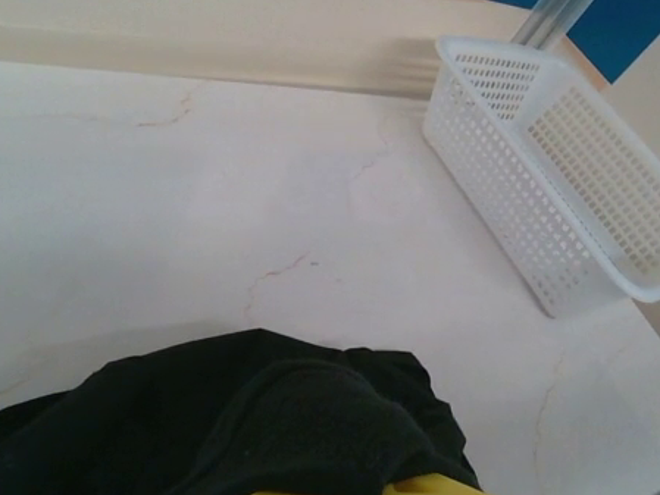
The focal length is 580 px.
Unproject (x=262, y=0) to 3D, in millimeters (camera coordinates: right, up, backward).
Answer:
(-63, 230, -551)

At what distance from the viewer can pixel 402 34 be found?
26.39 inches

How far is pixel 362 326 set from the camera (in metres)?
0.459

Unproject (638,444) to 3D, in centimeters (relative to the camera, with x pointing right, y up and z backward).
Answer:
(28.6, -18.2, -51.1)

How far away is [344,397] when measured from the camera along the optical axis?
9.4 centimetres

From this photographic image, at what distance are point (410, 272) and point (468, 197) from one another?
0.158 m

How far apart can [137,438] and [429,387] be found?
222 millimetres

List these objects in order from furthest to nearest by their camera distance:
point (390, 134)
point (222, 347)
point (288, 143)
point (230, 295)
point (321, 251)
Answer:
point (390, 134) → point (288, 143) → point (321, 251) → point (230, 295) → point (222, 347)

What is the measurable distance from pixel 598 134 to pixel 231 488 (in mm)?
748

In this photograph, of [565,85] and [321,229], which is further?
[565,85]

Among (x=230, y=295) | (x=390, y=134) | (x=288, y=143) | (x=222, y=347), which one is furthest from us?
(x=390, y=134)

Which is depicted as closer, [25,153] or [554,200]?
[25,153]

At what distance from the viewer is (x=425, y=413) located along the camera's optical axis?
39.4 centimetres

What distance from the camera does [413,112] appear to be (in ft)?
2.314

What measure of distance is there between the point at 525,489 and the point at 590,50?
56.6 centimetres

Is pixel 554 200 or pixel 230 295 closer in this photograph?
pixel 230 295

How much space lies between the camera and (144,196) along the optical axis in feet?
1.467

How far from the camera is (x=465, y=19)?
70.0 cm

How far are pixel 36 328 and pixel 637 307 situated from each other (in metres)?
0.667

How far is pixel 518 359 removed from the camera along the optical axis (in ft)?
1.683

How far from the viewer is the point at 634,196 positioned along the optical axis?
27.02 inches

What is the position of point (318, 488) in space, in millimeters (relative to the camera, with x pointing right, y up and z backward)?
(-2, -33, -78)

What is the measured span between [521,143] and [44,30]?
56.2 centimetres
